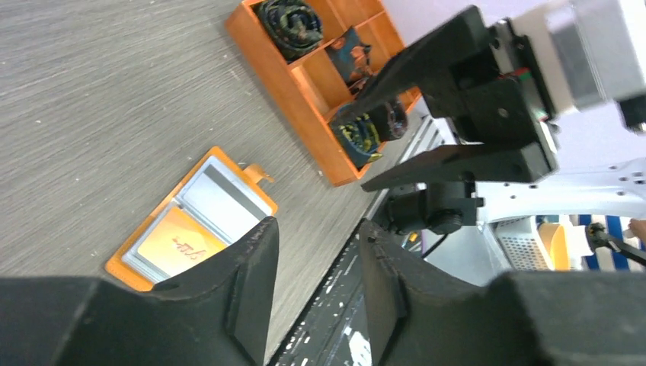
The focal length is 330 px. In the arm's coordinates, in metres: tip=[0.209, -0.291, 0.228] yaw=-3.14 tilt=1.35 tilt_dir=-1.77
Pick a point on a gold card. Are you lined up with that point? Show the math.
Gold card: at (180, 243)
Where the gripper would land, going straight down: (161, 273)
Error right in the picture ~ 0.006 m
Error up in the picture ~ 0.026 m
Picture right, in the arm's axes = (cos(yaw), sin(yaw)) = (cos(-3.14), sin(-3.14)) = (-1.000, -0.002)
Picture up, in the arm's axes = (-sin(yaw), cos(yaw)) = (0.002, -1.000)
Move = error right * picture right + error up * picture up = 0.006 * (-1.000, -0.002) + 0.026 * (0.002, -1.000) = (-0.006, -0.026) m
Target = tip + move = (0.209, -0.291) + (-0.006, -0.026) = (0.203, -0.317) m
Length of the move = sqrt((-0.006)**2 + (-0.026)**2) = 0.027 m
Lined up (within 0.02 m)? 0.027 >= 0.02, so no
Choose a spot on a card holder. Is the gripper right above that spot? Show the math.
Card holder: at (216, 205)
Where the gripper would land, going straight down: (161, 273)
Error right in the picture ~ 0.037 m
Error up in the picture ~ 0.071 m
Picture right, in the arm's axes = (cos(yaw), sin(yaw)) = (cos(-3.14), sin(-3.14)) = (-1.000, -0.002)
Picture up, in the arm's axes = (-sin(yaw), cos(yaw)) = (0.002, -1.000)
Move = error right * picture right + error up * picture up = 0.037 * (-1.000, -0.002) + 0.071 * (0.002, -1.000) = (-0.037, -0.071) m
Target = tip + move = (0.209, -0.291) + (-0.037, -0.071) = (0.172, -0.362) m
Length of the move = sqrt((-0.037)**2 + (-0.071)**2) = 0.080 m
Lined up (within 0.02 m)? 0.080 >= 0.02, so no
